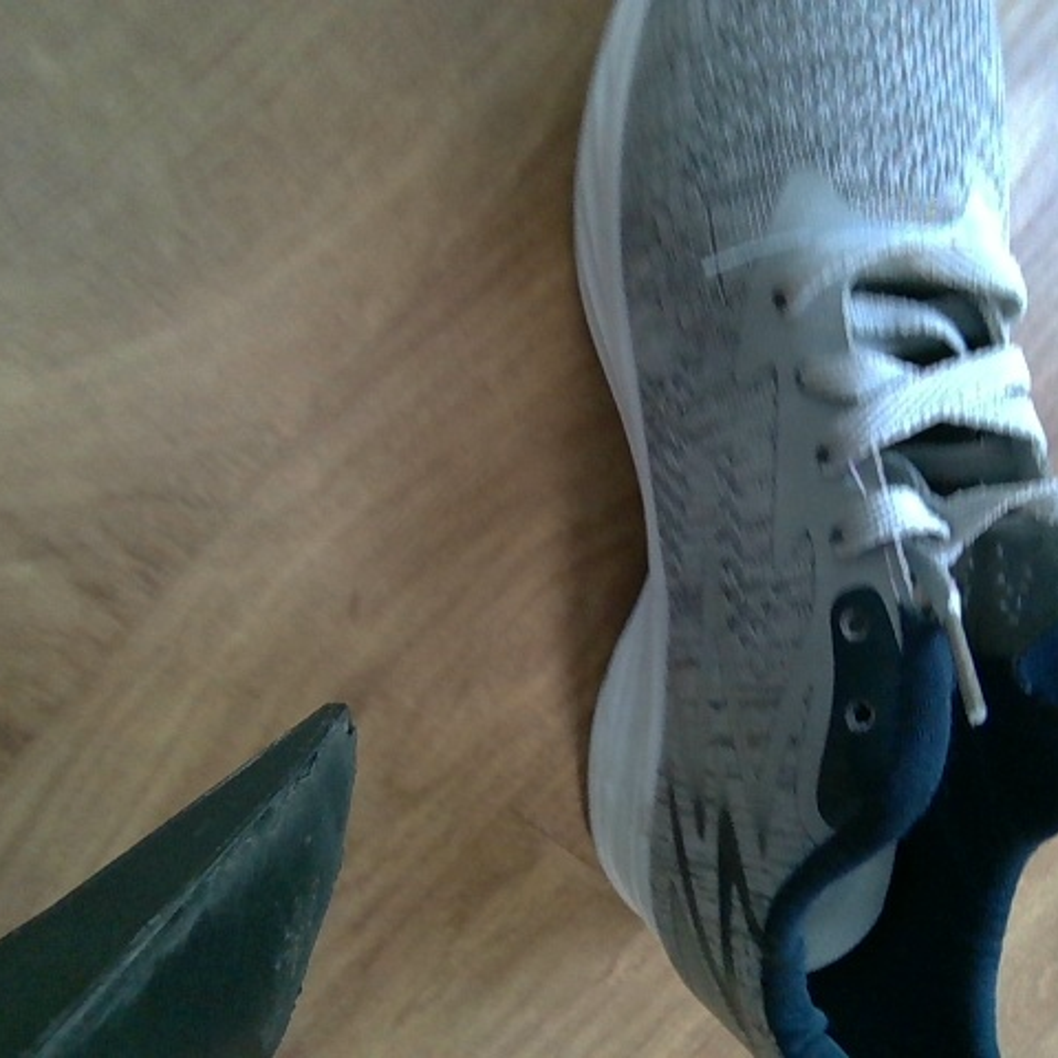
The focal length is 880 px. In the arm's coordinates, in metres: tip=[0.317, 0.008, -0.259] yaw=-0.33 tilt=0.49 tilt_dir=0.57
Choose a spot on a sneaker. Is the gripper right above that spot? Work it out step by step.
Sneaker: at (803, 287)
Going straight down, the gripper lands at: (514, 550)
Error right in the image ≈ 0.034 m
Error up in the image ≈ 0.057 m
Image right, in the arm's axes = (cos(yaw), sin(yaw)) = (cos(-0.33), sin(-0.33)) = (0.946, -0.324)
Image up, in the arm's axes = (-sin(yaw), cos(yaw)) = (0.324, 0.946)
Move = error right * image right + error up * image up = 0.034 * (0.946, -0.324) + 0.057 * (0.324, 0.946) = (0.051, 0.043) m
Goal = tip + move = (0.317, 0.008) + (0.051, 0.043) = (0.368, 0.051) m
Length of the move = sqrt(0.051^2 + 0.043^2) = 0.067 m
Lined up (within 0.02 m)? 0.067 >= 0.02, so no
